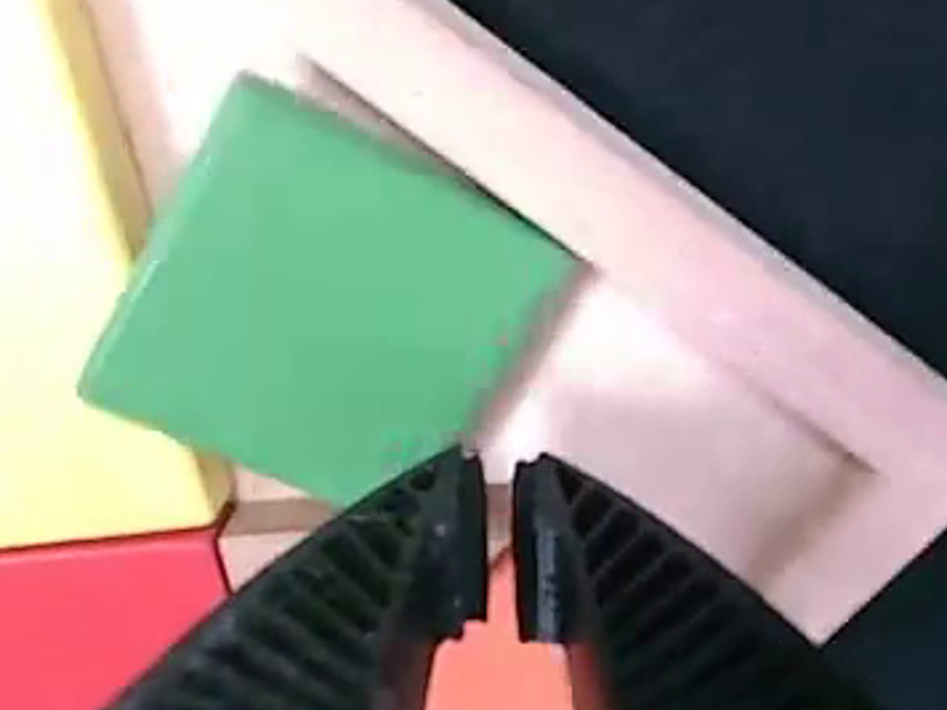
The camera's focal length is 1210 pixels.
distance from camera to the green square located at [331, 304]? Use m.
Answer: Looks like 0.12 m.
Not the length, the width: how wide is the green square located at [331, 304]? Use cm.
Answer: 4 cm
